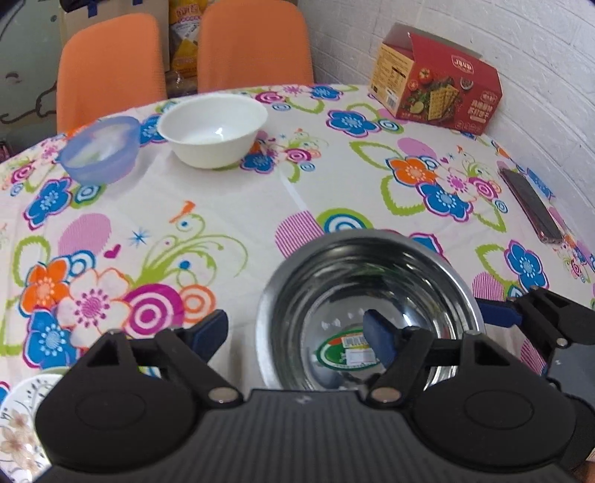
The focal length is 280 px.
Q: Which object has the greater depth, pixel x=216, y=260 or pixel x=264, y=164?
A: I think pixel x=264, y=164.
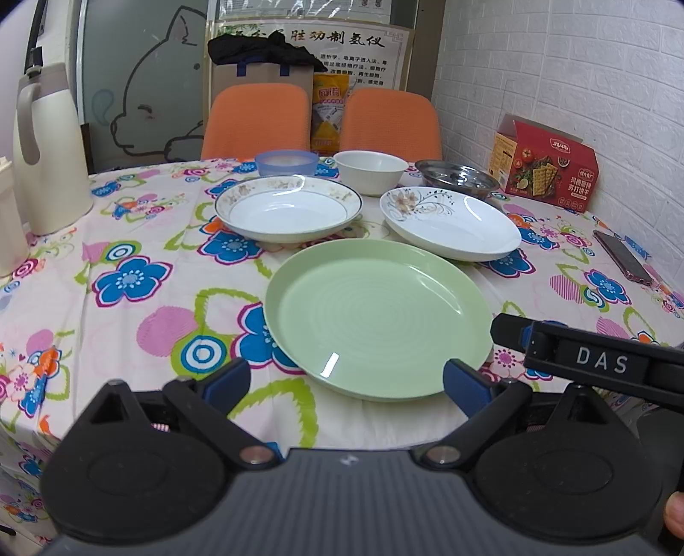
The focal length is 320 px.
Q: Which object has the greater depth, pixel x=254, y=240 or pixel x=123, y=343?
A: I think pixel x=254, y=240.
